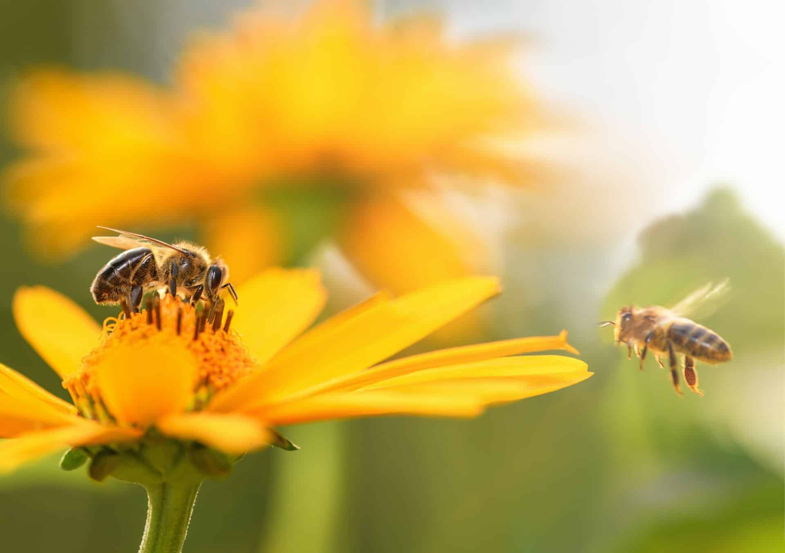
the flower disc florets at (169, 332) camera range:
5 in
